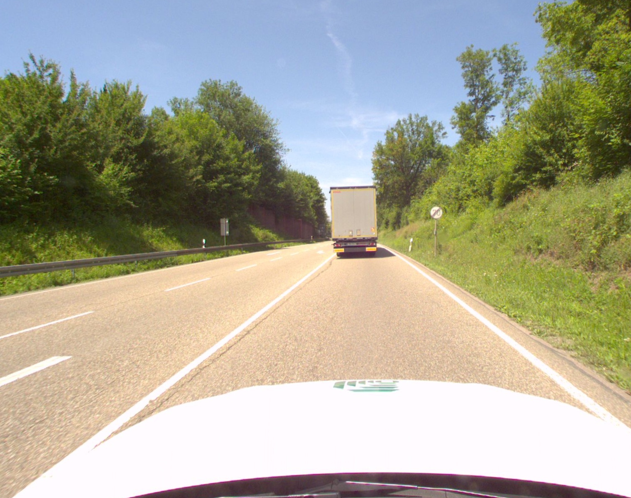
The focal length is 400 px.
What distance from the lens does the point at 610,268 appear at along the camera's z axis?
7.34 meters

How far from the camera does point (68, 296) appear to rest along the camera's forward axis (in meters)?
12.1

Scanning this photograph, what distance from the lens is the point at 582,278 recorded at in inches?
297

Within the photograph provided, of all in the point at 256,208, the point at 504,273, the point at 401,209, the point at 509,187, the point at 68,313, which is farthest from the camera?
the point at 401,209

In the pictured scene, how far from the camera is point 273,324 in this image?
7056mm

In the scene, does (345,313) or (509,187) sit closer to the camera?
(345,313)

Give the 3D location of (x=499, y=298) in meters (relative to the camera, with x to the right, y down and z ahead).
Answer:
(3.86, 1.02, 8.12)

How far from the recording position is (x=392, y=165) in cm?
6455

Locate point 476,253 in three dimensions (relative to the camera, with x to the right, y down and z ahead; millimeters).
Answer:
(6220, 176, 14915)

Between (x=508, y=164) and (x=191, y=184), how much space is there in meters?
22.4

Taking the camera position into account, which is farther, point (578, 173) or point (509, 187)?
point (509, 187)

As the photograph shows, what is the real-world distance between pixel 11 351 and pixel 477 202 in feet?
70.9

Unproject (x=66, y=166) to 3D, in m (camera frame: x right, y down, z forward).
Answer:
(-11.20, -3.77, 19.71)

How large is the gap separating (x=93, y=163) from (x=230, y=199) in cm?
1284

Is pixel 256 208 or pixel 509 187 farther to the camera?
pixel 256 208

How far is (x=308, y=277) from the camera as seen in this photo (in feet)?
45.7

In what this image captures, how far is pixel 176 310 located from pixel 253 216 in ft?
154

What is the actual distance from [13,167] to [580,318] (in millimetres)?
20692

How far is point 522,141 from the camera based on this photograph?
15.6 metres

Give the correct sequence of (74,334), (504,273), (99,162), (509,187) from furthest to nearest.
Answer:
(99,162)
(509,187)
(504,273)
(74,334)

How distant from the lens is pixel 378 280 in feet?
40.2

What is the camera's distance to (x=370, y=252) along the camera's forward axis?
936 inches

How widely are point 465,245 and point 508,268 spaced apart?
275 inches
